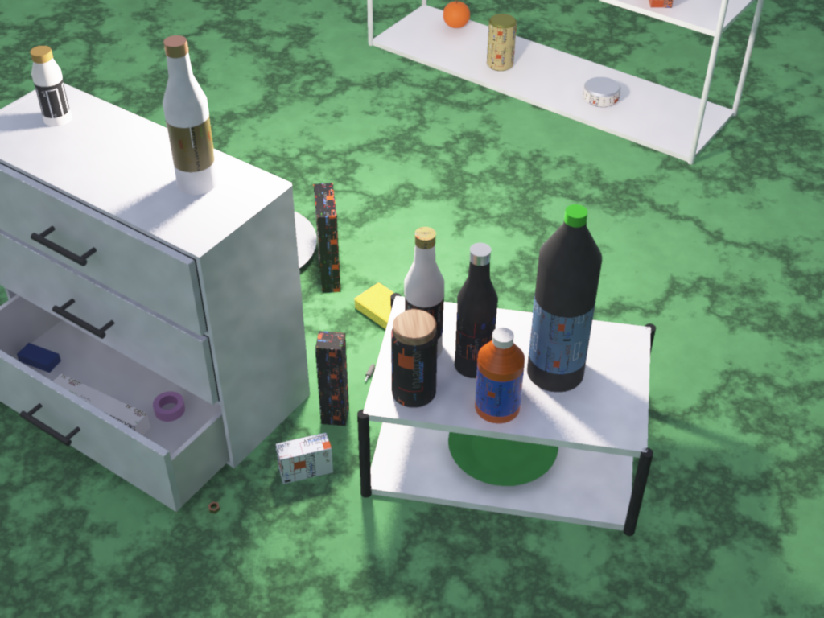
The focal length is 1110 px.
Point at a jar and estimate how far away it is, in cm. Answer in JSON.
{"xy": [414, 358], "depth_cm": 156.9}
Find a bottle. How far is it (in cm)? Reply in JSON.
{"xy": [475, 311], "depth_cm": 159.8}
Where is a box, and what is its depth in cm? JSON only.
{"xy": [304, 458], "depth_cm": 175.4}
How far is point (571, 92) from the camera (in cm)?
262.0
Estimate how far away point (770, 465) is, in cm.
181.4
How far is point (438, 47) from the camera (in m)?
2.77
